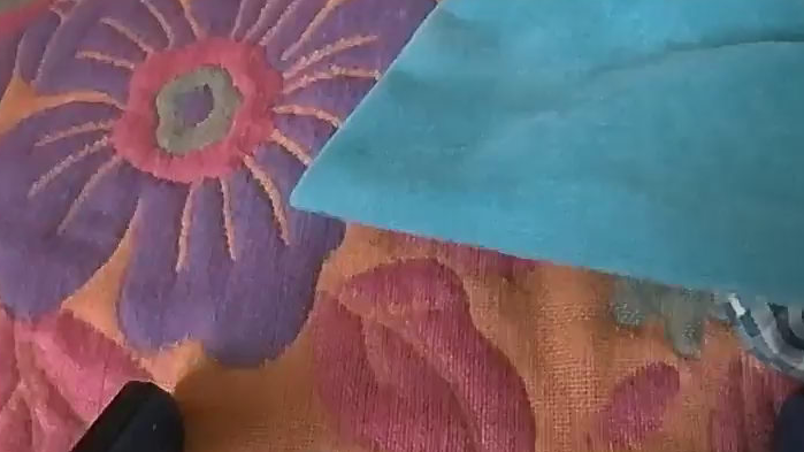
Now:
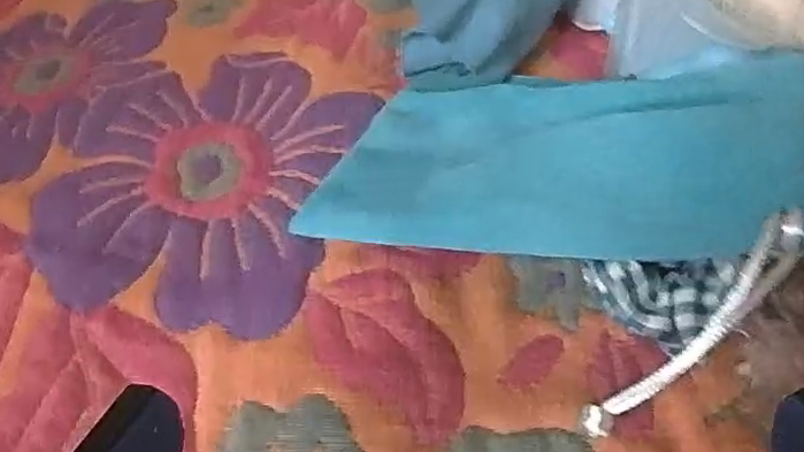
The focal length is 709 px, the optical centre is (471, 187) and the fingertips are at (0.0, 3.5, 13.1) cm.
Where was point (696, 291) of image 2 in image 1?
out of view
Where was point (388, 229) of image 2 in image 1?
[428, 216]
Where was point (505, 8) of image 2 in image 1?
out of view
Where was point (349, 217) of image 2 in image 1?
[374, 194]
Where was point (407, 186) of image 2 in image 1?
[458, 147]
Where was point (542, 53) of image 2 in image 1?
out of view
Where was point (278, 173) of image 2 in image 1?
[286, 108]
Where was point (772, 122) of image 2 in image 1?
out of view
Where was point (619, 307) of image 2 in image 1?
[761, 339]
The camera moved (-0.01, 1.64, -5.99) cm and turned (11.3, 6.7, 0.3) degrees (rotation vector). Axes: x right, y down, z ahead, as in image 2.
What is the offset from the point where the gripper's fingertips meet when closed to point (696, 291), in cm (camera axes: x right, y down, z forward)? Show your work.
In image 1: out of view, so can't triangulate
Estimated depth ≈ 15.3 cm
Right of the camera ≈ 5.1 cm
Down from the camera ≈ 2.3 cm
Offset = (right, down, depth) − fingertips = (5.1, 2.3, 15.3) − (0.0, 3.5, 13.1) = (5.1, -1.2, 2.2) cm
Between the fingers? no
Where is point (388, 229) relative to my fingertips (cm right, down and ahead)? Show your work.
In image 1: (428, 216)
Lens distortion: small
With the camera's turn undone = (428, 216) rotated by (-11.3, -6.7, -0.3) degrees = (342, 361)
Shift in y = 361 − 229 = 132 px
Pixels from centre = 361 − 187 = 174 px
Depth = (focal length × move down − pixels from centre × move ahead) / shift = (709 × 1.64 − 174 × (-5.99)) / 132 = (1162.76 − (-1042.26)) / 132 = 2205.02 / 132 = 16.7 cm
Right of the camera = (x − centre x) × depth / focal length = (388 − 471) × 16.7 / 709 = -2.0 cm
Down from the camera = (y − centre y) × depth / focal length = (229 − 187) × 16.7 / 709 = 1.0 cm
Offset = (right, down, depth) − fingertips = (-2.0, 1.0, 16.7) − (0.0, 3.5, 13.1) = (-2.0, -2.5, 3.6) cm
Between the fingers? no
